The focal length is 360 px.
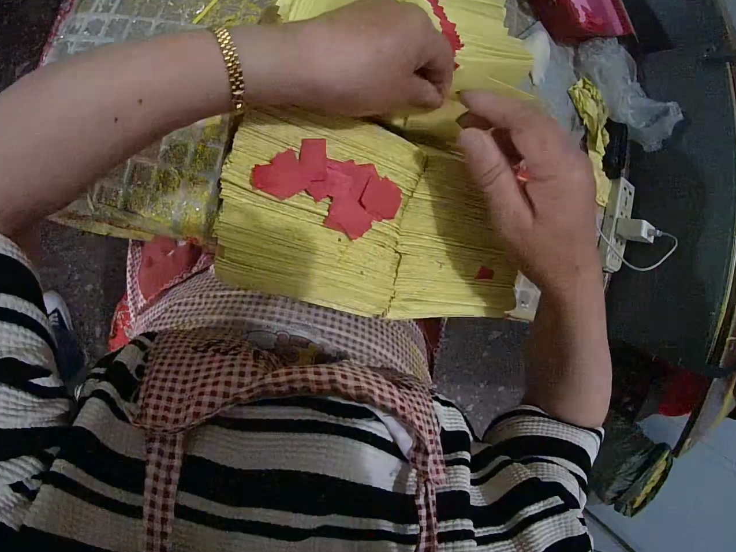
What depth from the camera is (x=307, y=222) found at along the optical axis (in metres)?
0.200

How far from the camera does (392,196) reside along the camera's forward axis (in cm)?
21.2

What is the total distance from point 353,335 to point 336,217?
11.4cm

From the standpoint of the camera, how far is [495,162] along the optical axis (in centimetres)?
17.3

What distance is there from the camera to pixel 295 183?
0.624 feet

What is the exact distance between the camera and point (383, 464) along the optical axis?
0.179 m

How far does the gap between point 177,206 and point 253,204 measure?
0.469 feet

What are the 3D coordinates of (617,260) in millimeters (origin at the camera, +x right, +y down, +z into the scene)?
(387, -19, 451)

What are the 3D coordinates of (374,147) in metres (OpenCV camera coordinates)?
(0.005, -0.076, 0.204)

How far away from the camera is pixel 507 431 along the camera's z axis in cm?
26.6

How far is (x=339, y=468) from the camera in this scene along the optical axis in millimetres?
153

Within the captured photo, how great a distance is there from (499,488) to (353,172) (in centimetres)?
23.6

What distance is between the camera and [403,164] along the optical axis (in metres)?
0.212

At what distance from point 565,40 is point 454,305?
1.502ft

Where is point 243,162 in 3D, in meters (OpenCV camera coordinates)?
(-0.067, -0.062, 0.179)

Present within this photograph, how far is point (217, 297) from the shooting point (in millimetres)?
277

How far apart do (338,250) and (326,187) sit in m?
0.038
